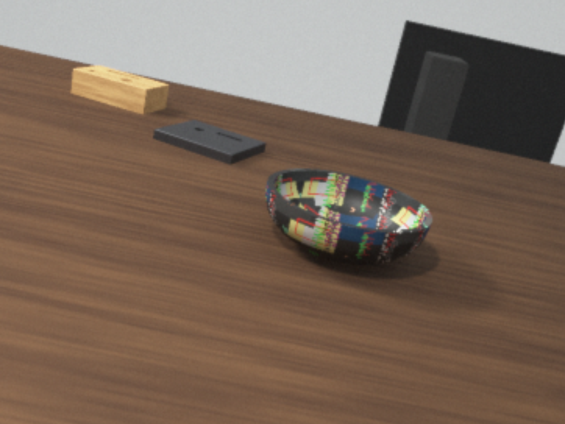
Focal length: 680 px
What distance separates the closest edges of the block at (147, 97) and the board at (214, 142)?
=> Approximately 0.048 m
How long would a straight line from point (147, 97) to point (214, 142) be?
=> Approximately 0.105 m
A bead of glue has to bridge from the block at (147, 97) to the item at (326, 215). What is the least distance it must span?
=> Approximately 0.228 m
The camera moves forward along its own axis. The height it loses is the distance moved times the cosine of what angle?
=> Approximately 70°
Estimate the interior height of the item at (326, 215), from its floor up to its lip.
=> Approximately 0.029 m
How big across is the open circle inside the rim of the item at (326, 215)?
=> Approximately 0.090 m
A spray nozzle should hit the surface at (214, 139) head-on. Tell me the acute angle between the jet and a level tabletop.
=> Approximately 90°
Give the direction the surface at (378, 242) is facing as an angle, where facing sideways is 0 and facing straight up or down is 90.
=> Approximately 8°
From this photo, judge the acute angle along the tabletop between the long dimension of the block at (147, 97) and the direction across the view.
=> Approximately 19°
